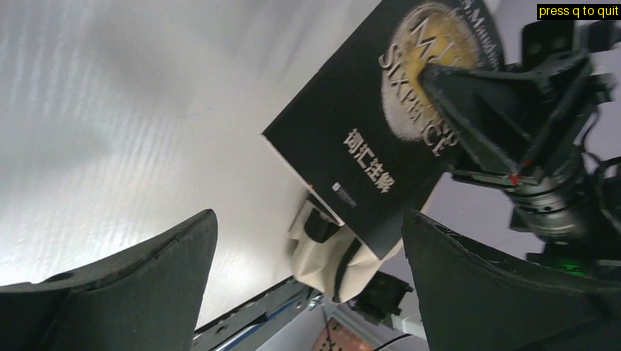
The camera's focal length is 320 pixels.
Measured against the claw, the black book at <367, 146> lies right.
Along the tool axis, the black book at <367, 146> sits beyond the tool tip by 3 centimetres.
